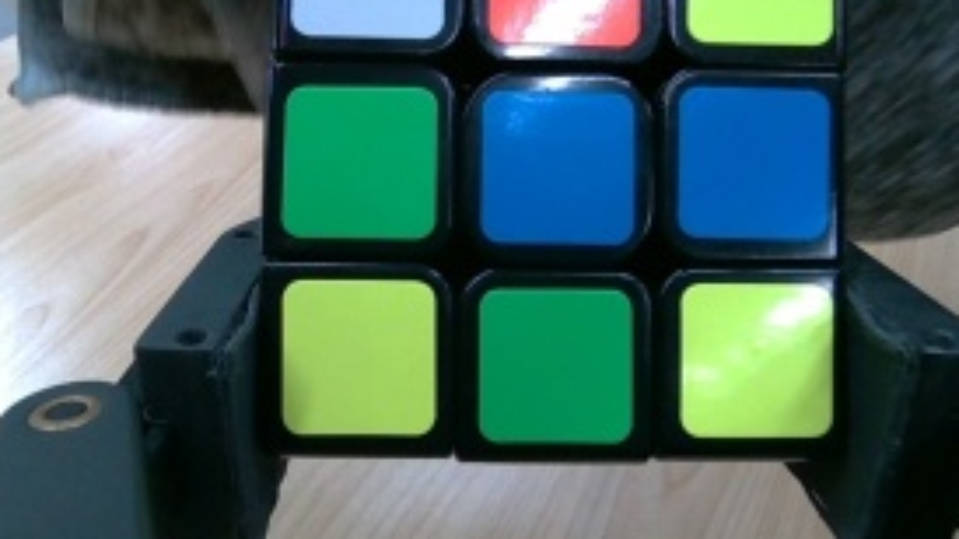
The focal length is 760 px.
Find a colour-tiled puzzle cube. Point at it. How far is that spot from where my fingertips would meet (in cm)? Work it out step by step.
Where the fingertips would meet: at (511, 305), depth ≈ 11.4 cm
Colour-tiled puzzle cube: at (554, 236), depth ≈ 8.1 cm
Ahead = object depth - fingertip depth = 8.1 - 11.4 = -3.3 cm
Right of the fingertips ≈ 0.2 cm
Down from the fingertips ≈ -0.9 cm
Distance = √(ahead² + right² + down²) = √((-3.3)² + 0.2² + (-0.9)²) = 3.4 cm
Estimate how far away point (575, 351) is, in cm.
7.8
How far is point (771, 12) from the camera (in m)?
0.079
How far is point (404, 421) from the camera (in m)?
0.079
